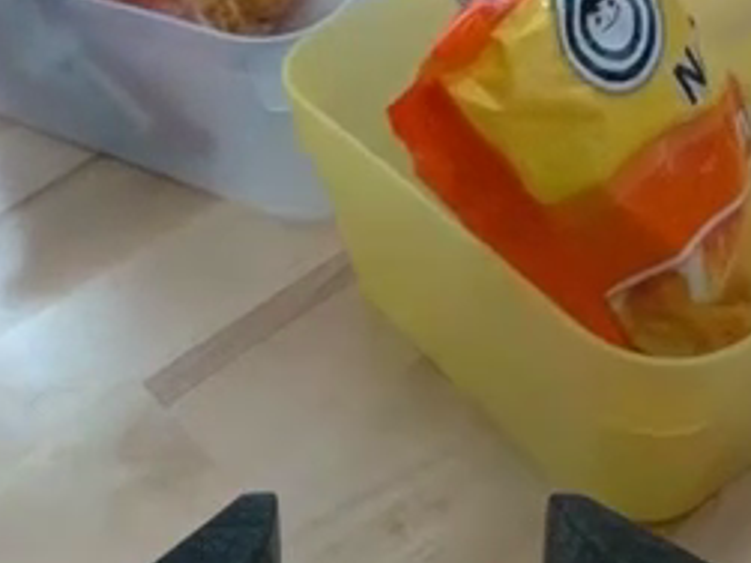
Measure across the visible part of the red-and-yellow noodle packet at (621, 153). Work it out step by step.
Physical size: about 5.3 cm
Edges: (490, 246), (730, 77)
Size in the image = sqrt((730 - 490)^2 + (246 - 77)^2) = 294 px
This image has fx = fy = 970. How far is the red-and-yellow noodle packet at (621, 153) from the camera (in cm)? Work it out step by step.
Distance from the camera = focal length * physical size / size in the image = 970 * 5.3 / 294 = 17.5 cm
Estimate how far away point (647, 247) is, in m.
0.177
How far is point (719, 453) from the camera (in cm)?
19.0
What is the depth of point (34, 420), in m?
0.252
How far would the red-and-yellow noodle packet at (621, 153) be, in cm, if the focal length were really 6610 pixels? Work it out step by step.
Distance from the camera = focal length * physical size / size in the image = 6610 * 5.3 / 294 = 119.2 cm
